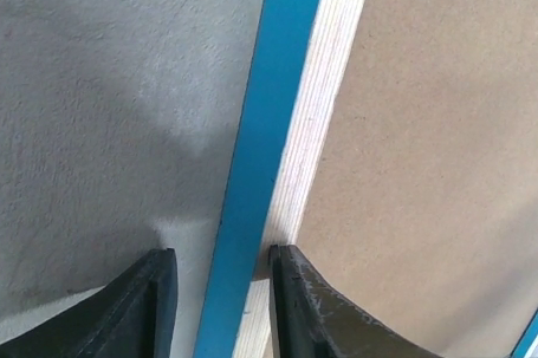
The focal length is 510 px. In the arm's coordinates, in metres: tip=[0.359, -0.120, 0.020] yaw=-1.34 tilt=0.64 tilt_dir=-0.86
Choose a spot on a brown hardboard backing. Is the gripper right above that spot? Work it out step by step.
Brown hardboard backing: at (536, 15)
Where the gripper would land: (205, 237)
Offset right in the image: about 0.138 m
Offset up in the image: about 0.051 m
Image right, in the arm's axes = (cos(yaw), sin(yaw)) = (cos(-1.34), sin(-1.34)) = (0.229, -0.973)
Image up, in the arm's axes = (-sin(yaw), cos(yaw)) = (0.973, 0.229)
Move = offset right * image right + offset up * image up = 0.138 * (0.229, -0.973) + 0.051 * (0.973, 0.229) = (0.081, -0.123) m
Goal = tip + move = (0.359, -0.120) + (0.081, -0.123) = (0.440, -0.243) m
Length of the move = sqrt(0.081^2 + (-0.123)^2) = 0.147 m
Lined up (within 0.02 m)? 0.147 >= 0.02, so no
